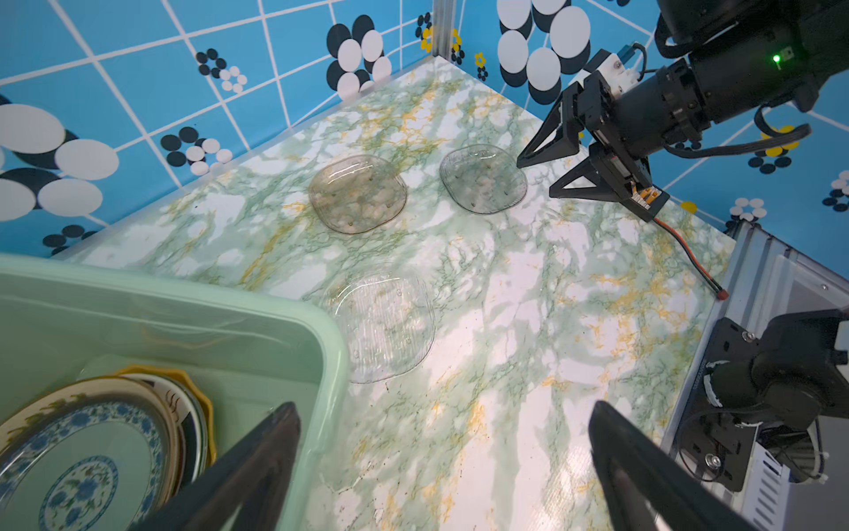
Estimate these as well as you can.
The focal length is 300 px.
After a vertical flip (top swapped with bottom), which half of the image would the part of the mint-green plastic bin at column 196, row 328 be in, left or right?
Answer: left
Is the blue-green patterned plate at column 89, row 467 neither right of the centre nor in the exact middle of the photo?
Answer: yes
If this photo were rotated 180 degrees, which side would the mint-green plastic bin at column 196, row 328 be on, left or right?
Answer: right
